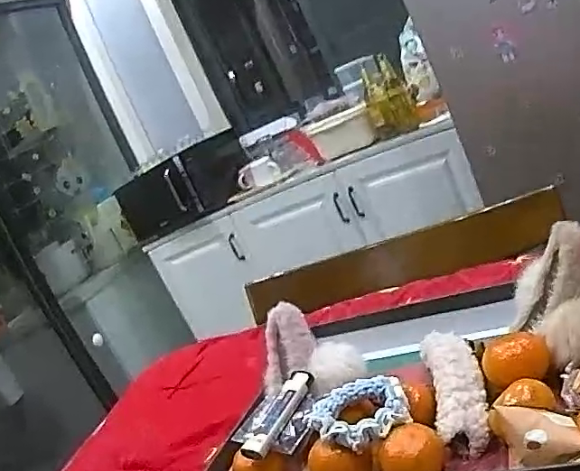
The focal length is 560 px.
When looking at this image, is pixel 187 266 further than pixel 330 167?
Yes

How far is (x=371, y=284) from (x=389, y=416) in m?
0.538

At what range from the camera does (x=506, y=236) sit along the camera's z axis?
0.718 m

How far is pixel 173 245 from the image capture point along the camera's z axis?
85.16 inches

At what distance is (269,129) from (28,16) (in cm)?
122.6

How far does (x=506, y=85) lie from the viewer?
3.762 ft

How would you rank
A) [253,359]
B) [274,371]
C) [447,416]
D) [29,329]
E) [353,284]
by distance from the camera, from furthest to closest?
[29,329] → [353,284] → [253,359] → [274,371] → [447,416]

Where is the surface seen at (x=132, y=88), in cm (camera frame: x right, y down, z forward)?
(-72.4, -68.8, 241.8)

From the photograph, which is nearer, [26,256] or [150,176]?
[26,256]

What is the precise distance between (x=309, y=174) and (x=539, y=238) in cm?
122.0

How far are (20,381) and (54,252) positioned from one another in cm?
50.5

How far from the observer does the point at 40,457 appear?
1.650 metres

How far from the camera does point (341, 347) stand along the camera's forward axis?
0.414m

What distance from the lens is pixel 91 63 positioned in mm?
2390

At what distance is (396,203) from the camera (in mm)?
1774

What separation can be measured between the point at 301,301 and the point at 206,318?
1435 millimetres

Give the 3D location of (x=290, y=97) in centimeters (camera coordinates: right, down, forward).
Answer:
(-1.4, -57.4, 227.2)

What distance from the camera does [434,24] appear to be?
3.815ft

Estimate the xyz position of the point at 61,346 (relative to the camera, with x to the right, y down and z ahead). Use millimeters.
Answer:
(-844, 357, 1892)

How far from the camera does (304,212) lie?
6.265 ft

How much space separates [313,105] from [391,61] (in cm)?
47.2

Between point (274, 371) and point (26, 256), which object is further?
point (26, 256)

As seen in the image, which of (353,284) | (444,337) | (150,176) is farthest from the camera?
(150,176)
